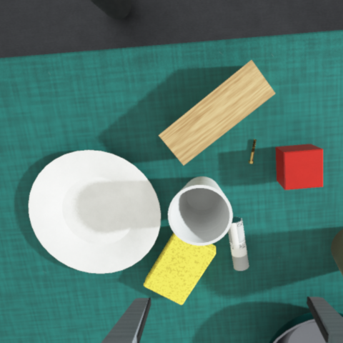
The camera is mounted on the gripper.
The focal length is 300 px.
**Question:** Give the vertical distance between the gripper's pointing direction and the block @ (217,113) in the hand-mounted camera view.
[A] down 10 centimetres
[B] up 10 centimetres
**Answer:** [B]

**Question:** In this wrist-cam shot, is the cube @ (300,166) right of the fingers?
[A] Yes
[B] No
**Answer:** [A]

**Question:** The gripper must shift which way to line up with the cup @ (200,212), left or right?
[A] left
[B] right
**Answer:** [A]

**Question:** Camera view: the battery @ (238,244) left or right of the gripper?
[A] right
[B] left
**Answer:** [A]

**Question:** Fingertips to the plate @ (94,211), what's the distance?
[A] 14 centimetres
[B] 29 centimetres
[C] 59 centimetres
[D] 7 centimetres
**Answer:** [B]

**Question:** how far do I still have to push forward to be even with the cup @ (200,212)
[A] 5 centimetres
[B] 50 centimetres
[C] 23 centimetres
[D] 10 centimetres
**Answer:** [C]

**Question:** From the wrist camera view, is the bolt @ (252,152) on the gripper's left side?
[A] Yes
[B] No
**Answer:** [B]

